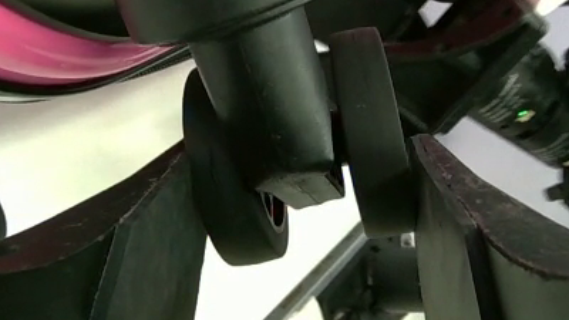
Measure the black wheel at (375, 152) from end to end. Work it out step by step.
Real span ≈ 5.2 cm
Endpoints: (349, 32), (394, 235)
Span in pixels = √((394 − 349)² + (235 − 32)²) = 208 px
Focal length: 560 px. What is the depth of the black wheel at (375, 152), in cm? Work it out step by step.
Depth = focal length × real span / span in pixels = 560 × 5.2 / 208 = 14.0 cm
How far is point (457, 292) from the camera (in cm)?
9.4
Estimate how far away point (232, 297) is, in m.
0.400
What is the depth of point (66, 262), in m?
0.068
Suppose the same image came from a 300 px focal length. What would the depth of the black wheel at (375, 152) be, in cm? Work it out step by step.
Depth = focal length × real span / span in pixels = 300 × 5.2 / 208 = 7.5 cm
